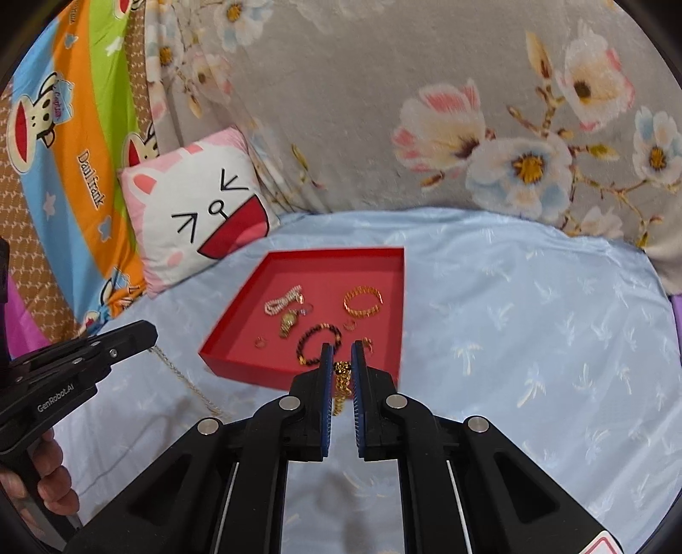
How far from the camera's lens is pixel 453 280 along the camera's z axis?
394mm

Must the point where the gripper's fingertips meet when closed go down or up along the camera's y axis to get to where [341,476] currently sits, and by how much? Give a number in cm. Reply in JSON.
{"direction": "down", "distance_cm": 14.4}

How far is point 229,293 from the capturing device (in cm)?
46.7

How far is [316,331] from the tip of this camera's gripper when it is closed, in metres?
0.238

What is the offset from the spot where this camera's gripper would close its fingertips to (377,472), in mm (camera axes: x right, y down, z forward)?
(32, 139, 74)

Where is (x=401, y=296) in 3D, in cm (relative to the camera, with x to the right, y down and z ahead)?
(8.8, 1.5, 39.1)

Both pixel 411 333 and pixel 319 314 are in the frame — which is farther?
pixel 319 314

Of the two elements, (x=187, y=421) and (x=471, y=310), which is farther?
(x=471, y=310)

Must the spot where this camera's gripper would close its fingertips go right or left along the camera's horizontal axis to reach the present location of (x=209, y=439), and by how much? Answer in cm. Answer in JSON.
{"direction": "left", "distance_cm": 3.7}

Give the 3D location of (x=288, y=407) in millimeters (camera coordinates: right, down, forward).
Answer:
(-16, 36, 71)

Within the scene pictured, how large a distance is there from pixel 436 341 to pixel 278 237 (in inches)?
15.62

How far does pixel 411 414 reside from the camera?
0.219 feet

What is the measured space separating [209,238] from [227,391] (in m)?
0.361

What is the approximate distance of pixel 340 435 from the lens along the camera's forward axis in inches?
9.45

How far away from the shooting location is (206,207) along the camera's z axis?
51.0 cm

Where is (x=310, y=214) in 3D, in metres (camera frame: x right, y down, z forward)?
(-0.081, -0.187, 0.660)

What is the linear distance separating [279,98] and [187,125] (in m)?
0.331

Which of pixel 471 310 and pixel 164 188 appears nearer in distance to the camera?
pixel 471 310

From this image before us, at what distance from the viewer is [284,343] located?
0.352m

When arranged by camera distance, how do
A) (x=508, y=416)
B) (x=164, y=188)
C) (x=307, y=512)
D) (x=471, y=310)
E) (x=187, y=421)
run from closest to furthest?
(x=307, y=512) → (x=508, y=416) → (x=187, y=421) → (x=471, y=310) → (x=164, y=188)

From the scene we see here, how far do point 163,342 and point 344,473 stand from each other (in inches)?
14.62

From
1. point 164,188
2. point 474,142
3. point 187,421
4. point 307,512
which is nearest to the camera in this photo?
point 307,512

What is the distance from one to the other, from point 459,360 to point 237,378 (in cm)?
27.6

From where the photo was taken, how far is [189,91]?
0.481m

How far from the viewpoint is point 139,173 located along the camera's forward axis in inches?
18.07

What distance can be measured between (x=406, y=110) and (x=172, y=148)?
61.8cm

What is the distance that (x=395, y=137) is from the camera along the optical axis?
43.3 cm
